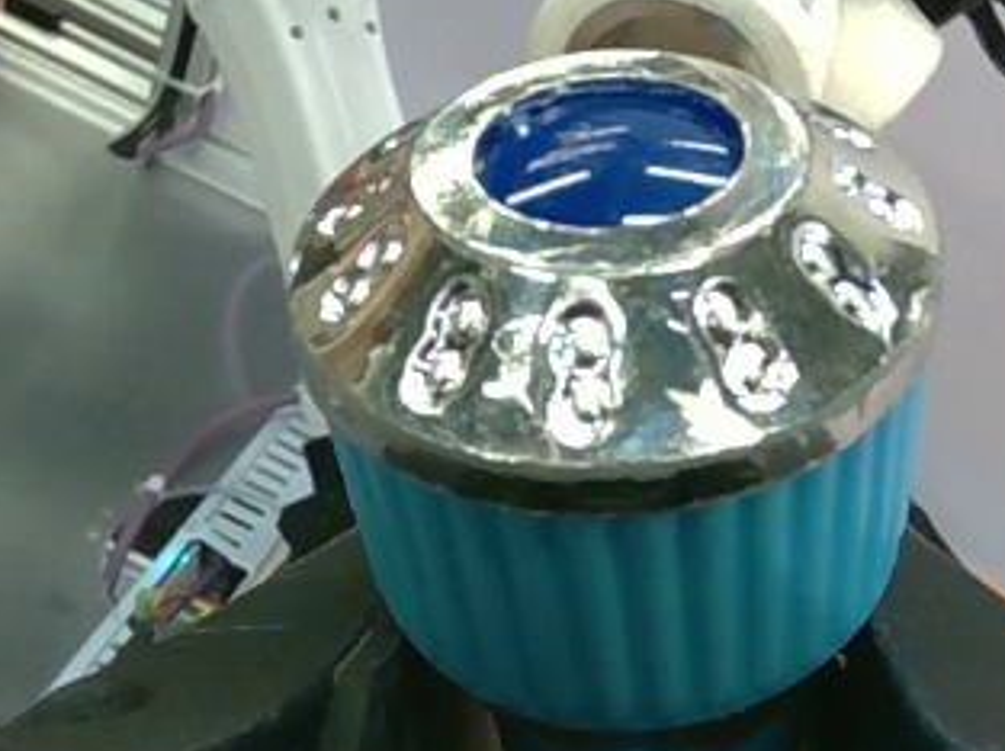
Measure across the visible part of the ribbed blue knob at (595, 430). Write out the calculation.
Physical size ≈ 4.0 cm
Edge pixels: (556, 725), (645, 57)
Size in the image = sqrt((645 - 556)^2 + (725 - 57)^2) = 674 px
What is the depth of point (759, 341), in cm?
7.0
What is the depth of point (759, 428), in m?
0.069
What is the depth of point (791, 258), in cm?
7.2
